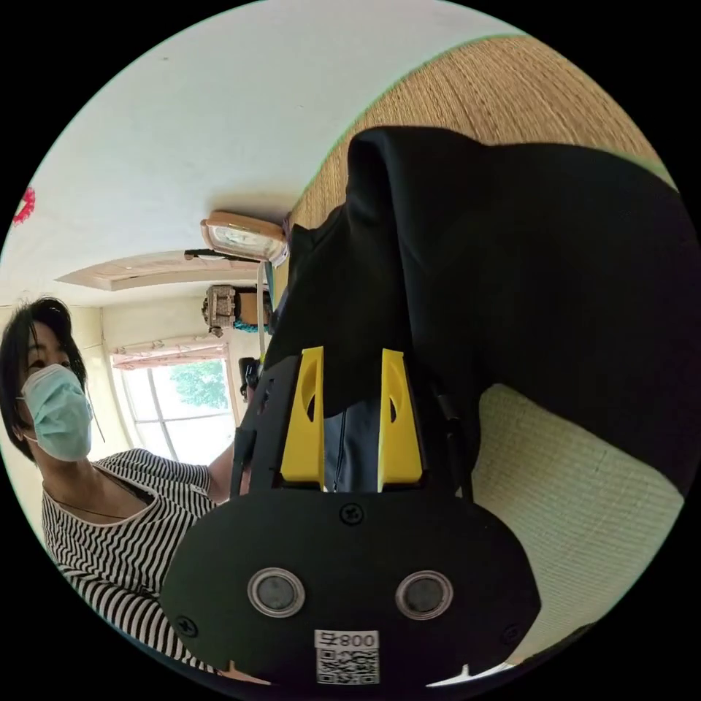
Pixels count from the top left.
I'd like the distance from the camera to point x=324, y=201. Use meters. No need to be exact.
0.40 m
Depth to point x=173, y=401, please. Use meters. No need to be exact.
2.63 m
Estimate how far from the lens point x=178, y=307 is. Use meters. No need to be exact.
2.29 m
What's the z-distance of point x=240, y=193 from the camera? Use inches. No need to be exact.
18 in
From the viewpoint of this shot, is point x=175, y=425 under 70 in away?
no
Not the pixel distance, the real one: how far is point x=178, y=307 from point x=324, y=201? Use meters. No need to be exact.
3.16 m
